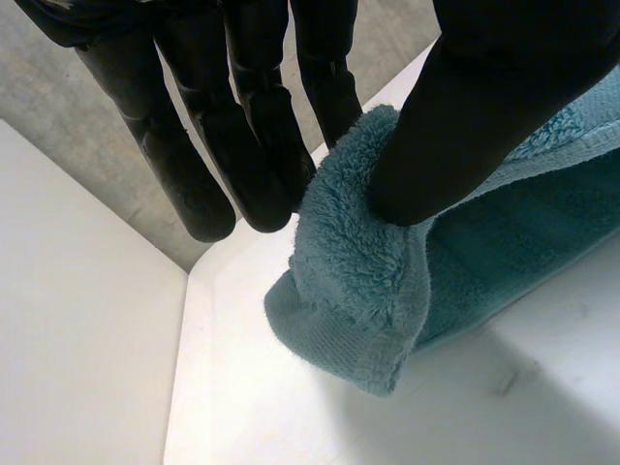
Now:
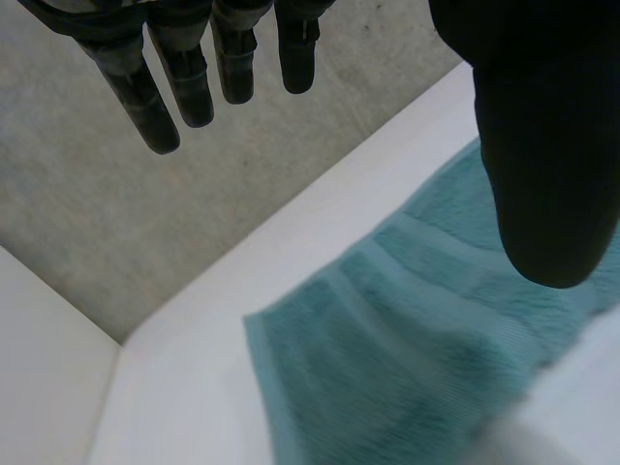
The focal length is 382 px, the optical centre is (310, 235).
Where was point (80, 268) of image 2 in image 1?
[147, 204]
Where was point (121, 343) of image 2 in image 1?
[187, 271]
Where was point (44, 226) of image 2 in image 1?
[113, 166]
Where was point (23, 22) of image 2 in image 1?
out of view
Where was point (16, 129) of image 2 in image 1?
[82, 76]
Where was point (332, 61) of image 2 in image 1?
out of view
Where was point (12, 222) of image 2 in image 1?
[86, 163]
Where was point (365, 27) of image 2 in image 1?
out of view
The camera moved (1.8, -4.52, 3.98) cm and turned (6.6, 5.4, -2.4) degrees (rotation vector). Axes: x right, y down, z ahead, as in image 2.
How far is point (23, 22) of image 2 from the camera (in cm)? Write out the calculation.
Same point in image 1: out of view, so can't triangulate
Depth ~ 50.5 cm
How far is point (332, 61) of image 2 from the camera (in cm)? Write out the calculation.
Same point in image 1: out of view, so can't triangulate
Depth ~ 64.3 cm
